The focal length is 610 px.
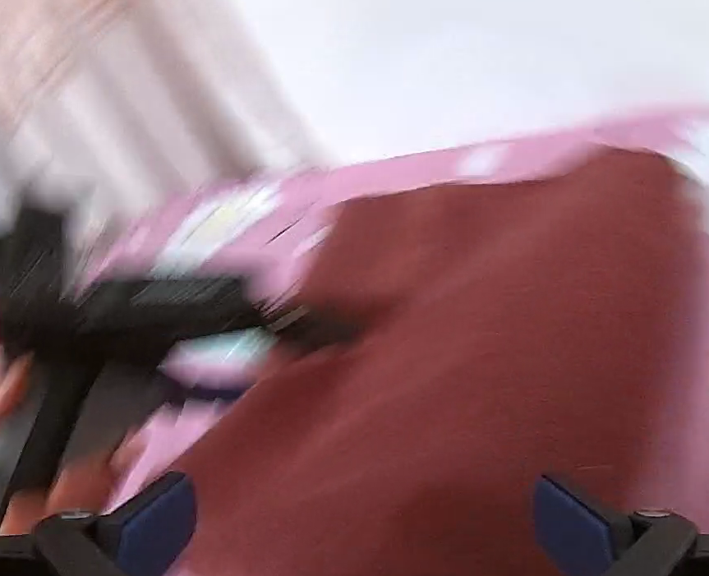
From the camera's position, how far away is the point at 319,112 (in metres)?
0.606

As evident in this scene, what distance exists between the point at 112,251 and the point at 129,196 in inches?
9.06

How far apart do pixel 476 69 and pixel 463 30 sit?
36mm

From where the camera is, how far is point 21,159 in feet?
3.874

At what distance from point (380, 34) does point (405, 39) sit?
0.94 inches

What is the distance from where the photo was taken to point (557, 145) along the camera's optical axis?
45.8 cm

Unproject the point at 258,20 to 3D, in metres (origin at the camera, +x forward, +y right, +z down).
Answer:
(0.566, -0.096, -0.266)

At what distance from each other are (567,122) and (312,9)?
0.249m

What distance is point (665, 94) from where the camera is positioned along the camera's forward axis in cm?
40.3

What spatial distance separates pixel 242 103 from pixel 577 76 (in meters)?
0.434

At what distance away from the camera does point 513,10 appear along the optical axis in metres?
0.430

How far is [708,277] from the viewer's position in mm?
276

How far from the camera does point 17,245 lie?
26.7 cm

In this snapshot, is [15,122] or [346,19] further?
[15,122]

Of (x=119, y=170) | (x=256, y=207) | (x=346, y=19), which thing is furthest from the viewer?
(x=119, y=170)

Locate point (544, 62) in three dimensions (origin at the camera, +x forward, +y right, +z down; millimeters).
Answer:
(445, 147, -180)

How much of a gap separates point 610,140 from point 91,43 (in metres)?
0.758

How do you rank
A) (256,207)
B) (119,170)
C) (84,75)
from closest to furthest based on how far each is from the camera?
(256,207)
(84,75)
(119,170)

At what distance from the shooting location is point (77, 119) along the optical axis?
3.233 ft

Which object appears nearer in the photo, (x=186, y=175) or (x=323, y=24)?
(x=323, y=24)

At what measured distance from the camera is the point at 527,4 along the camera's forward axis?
421 mm

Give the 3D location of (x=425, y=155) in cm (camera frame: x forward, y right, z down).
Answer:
(55.8, 6.5, -12.3)

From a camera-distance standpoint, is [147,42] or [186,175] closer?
[147,42]
